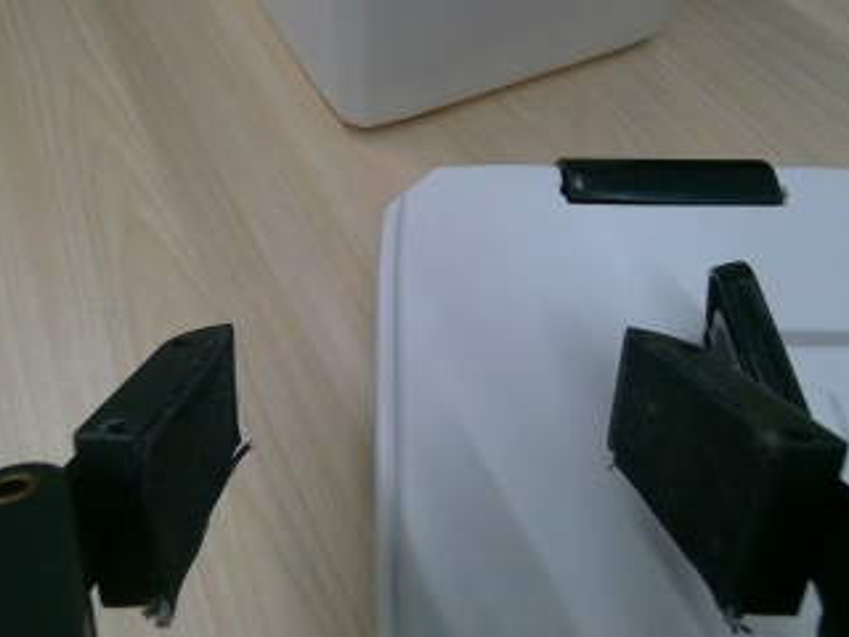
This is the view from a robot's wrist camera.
Along the viewing direction, how far away is the black latch? Tell me briefly.

It's 179 mm away.

Give me a length estimate for the black latch. Tell me briefly.

Roughly 68 mm.

